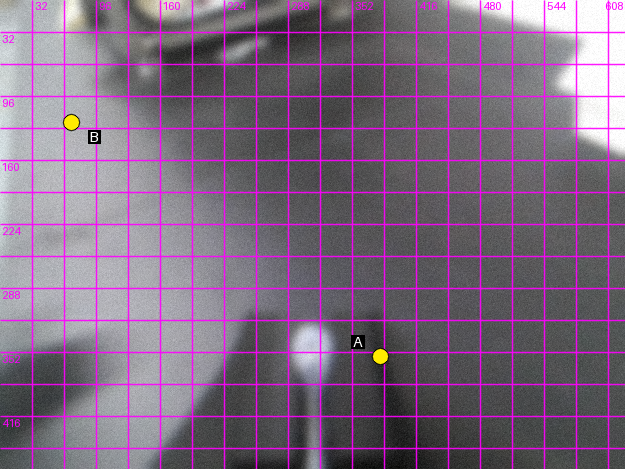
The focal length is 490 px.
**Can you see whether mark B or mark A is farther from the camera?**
mark B

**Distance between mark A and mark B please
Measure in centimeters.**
about 65.9 cm

